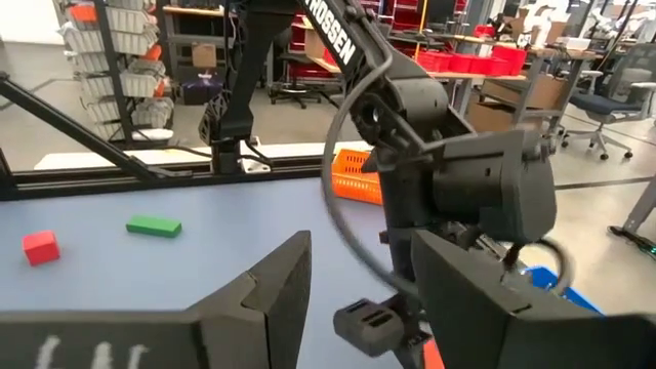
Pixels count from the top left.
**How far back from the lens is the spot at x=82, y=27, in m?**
About 2.07 metres

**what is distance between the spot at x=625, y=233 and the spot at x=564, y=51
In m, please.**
About 1.74 metres

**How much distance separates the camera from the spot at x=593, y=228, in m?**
About 2.22 metres

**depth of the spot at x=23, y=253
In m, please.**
About 0.43 metres

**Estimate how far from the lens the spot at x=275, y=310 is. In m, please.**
About 0.06 metres

